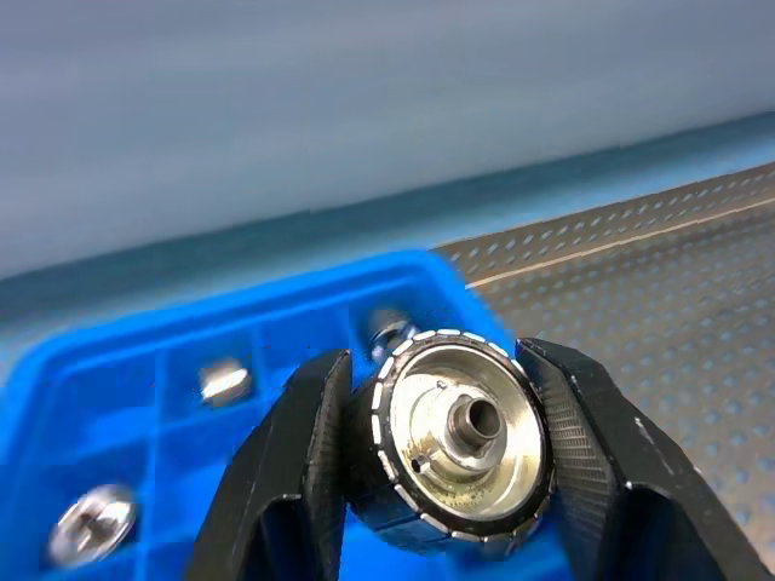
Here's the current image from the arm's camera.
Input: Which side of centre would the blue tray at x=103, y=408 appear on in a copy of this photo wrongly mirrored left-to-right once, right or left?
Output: Right.
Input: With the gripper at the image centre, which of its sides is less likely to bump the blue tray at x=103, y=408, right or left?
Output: Right.
